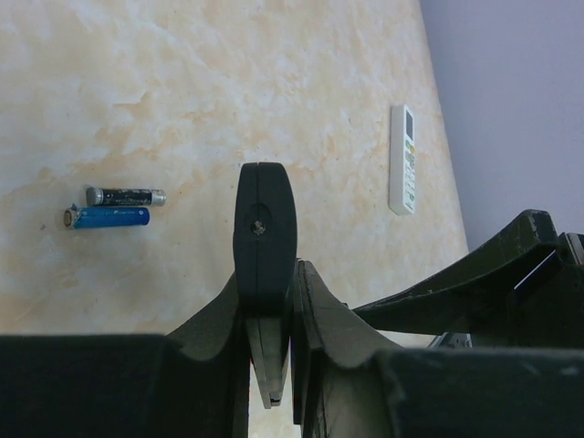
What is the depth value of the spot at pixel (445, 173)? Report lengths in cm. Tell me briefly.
Its depth is about 70.1cm.
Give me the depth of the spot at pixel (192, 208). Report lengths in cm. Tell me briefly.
Roughly 25.2cm.
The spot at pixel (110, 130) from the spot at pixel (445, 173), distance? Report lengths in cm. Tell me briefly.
Around 61.3cm, point to point.
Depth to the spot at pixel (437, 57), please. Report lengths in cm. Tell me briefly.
I'd say 77.5cm.
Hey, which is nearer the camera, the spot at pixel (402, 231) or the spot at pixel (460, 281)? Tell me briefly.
Looks like the spot at pixel (460, 281).
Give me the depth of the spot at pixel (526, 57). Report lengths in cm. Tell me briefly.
Roughly 69.3cm.
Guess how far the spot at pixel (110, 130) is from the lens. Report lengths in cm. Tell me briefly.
Approximately 21.3cm.
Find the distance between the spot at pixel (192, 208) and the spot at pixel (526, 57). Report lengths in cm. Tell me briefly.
approx 70.1cm
